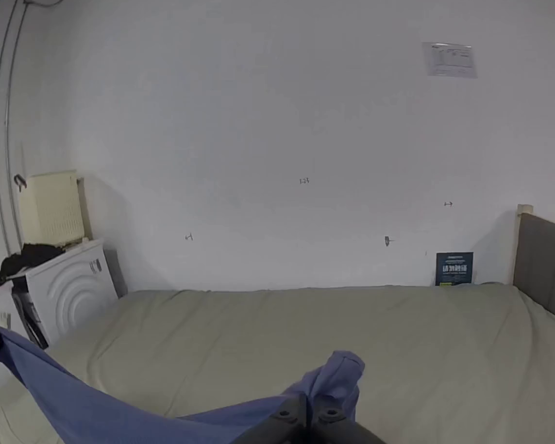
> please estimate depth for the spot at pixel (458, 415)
36.5 cm
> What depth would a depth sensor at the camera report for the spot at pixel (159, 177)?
142.2 cm
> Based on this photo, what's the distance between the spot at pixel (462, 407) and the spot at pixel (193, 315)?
98.8 cm
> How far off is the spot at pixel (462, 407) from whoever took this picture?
38.1 cm
